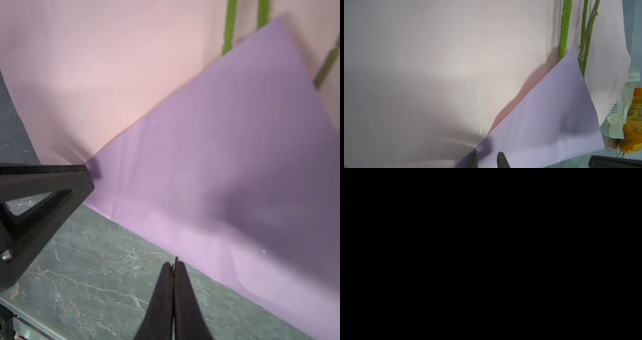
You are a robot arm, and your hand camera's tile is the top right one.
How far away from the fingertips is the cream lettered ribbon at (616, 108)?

40.3 centimeters.

